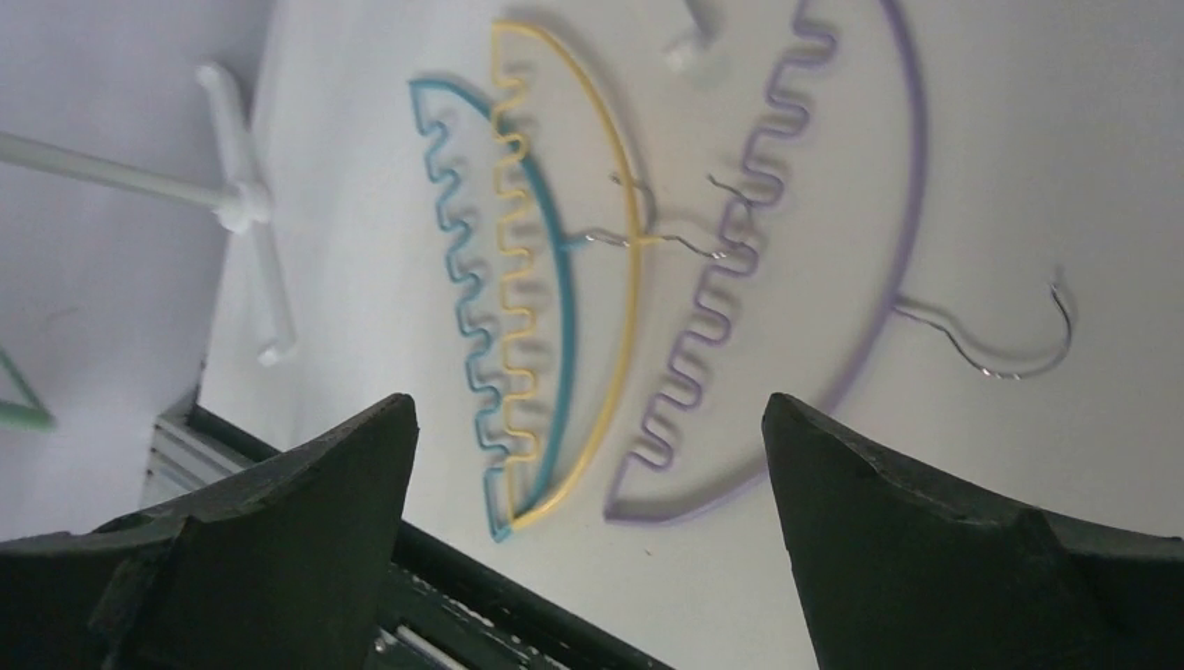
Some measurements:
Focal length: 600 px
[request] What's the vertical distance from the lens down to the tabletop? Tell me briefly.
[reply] The camera is at 0.395 meters.
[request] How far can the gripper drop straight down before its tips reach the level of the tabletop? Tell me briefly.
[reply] The tips are 0.265 meters up.
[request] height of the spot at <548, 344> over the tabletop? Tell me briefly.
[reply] Its height is 0.000 meters.
